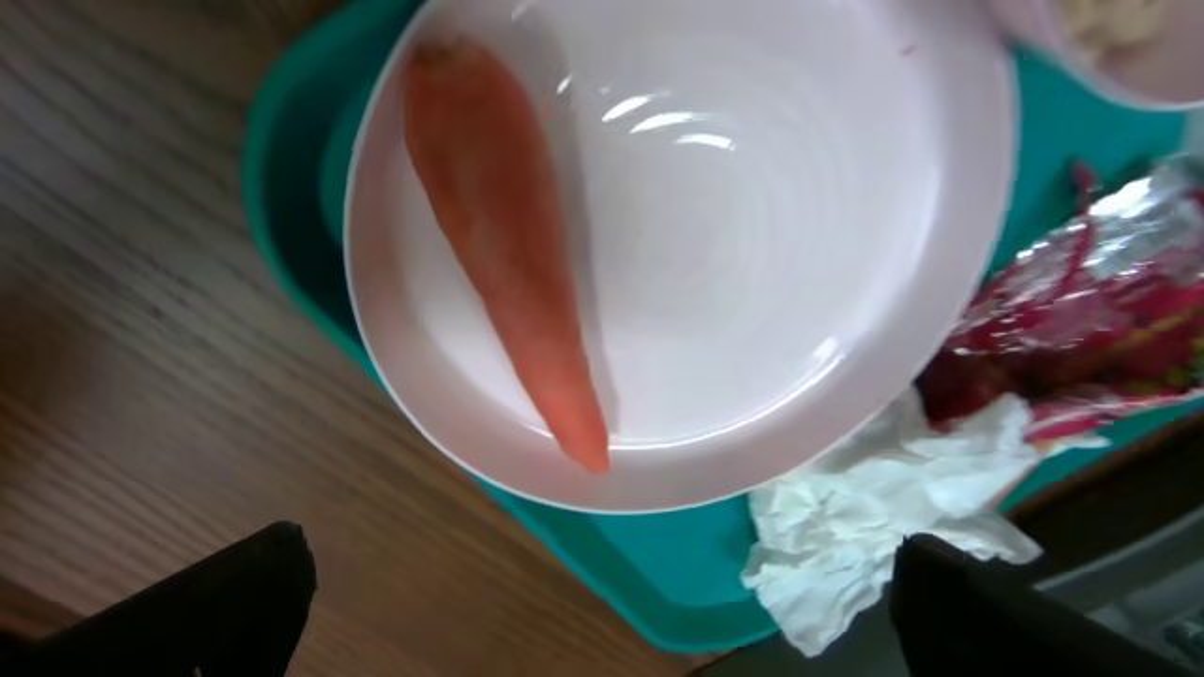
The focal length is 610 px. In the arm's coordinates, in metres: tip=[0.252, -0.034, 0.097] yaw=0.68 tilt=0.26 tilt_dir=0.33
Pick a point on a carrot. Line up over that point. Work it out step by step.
Carrot: at (503, 245)
Where the gripper would land: (528, 320)
Error right in the picture ~ -0.005 m
Error up in the picture ~ 0.022 m
Picture right, in the arm's axes = (cos(yaw), sin(yaw)) = (cos(0.68), sin(0.68)) = (0.778, 0.629)
Picture up, in the arm's axes = (-sin(yaw), cos(yaw)) = (-0.629, 0.778)
Move = error right * picture right + error up * picture up = -0.005 * (0.778, 0.629) + 0.022 * (-0.629, 0.778) = (-0.018, 0.014) m
Target = tip + move = (0.252, -0.034) + (-0.018, 0.014) = (0.234, -0.020) m
Distance to move = sqrt((-0.018)**2 + 0.014**2) = 0.023 m
Lined up before the move (within 0.02 m)? 0.023 >= 0.02, so no
